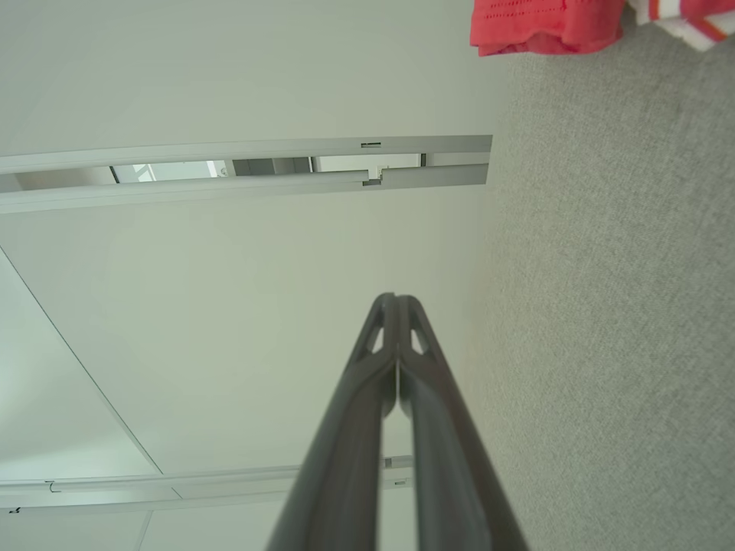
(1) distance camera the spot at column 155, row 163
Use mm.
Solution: 695 mm.
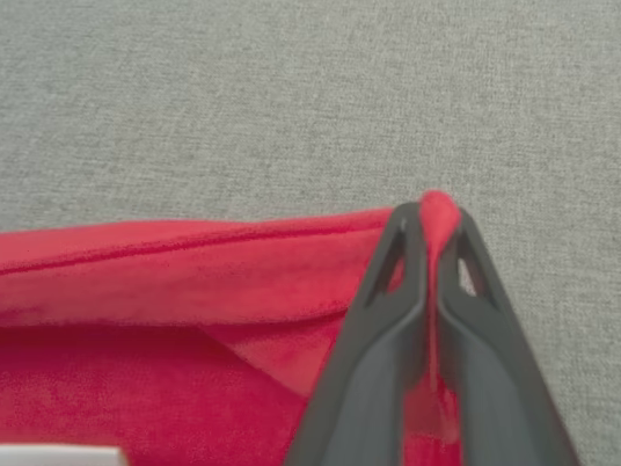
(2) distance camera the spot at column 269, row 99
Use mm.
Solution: 217 mm.
